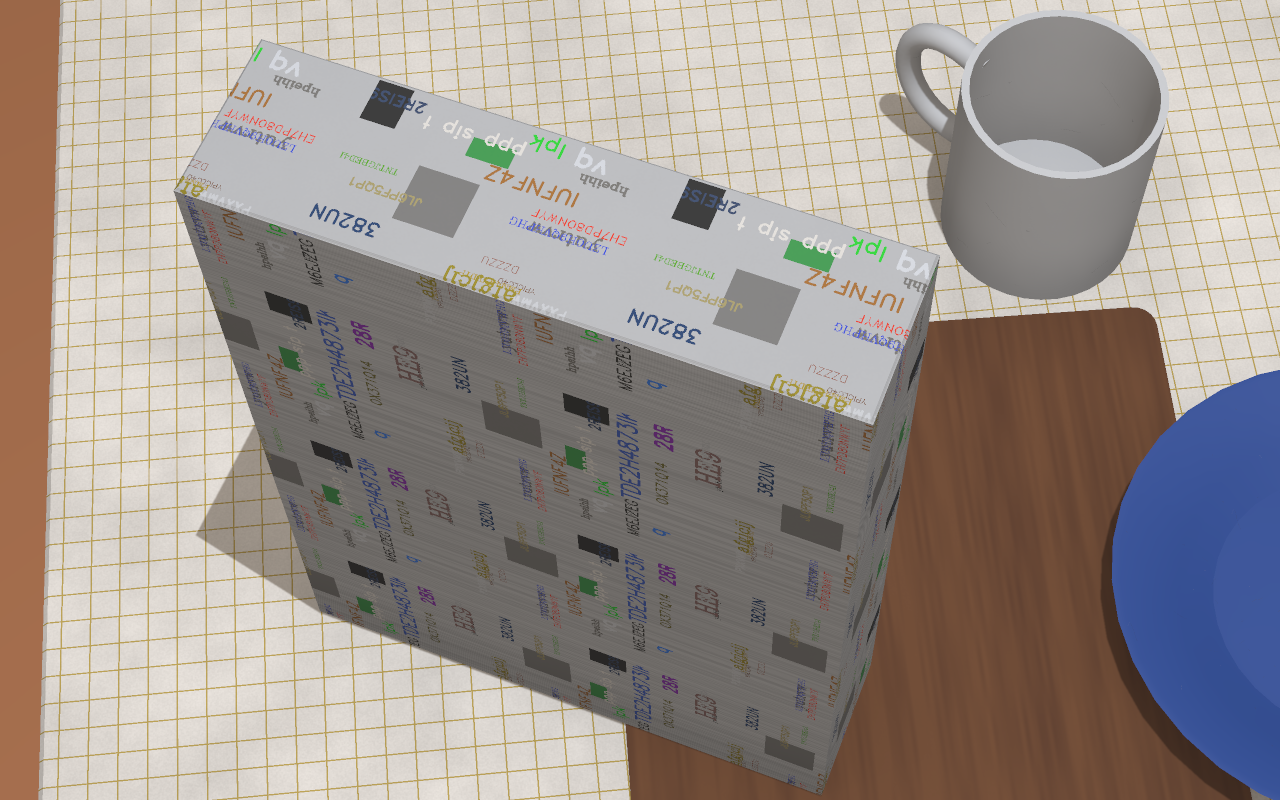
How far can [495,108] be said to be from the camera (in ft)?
3.23

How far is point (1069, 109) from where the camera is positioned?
0.94 metres

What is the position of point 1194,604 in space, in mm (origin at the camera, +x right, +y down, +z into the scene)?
(200, 74, 863)

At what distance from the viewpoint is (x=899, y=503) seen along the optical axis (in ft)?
2.93

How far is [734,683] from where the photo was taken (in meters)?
0.78

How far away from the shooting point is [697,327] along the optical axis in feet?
1.99

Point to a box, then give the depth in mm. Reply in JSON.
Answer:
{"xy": [566, 404], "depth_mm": 650}

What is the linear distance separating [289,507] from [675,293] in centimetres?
23.3

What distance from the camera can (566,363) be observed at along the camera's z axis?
0.63 m

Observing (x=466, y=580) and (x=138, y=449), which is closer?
(x=466, y=580)

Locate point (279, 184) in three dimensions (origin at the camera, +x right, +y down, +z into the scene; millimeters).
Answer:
(-95, -57, 630)

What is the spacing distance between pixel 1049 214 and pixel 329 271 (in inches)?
13.44

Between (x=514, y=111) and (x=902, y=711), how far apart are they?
302 mm

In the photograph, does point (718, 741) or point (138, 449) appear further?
point (138, 449)

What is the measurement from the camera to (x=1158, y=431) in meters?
0.91

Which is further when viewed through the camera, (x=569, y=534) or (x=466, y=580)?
(x=466, y=580)

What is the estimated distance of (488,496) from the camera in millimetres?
725

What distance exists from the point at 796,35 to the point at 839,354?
42.2 centimetres
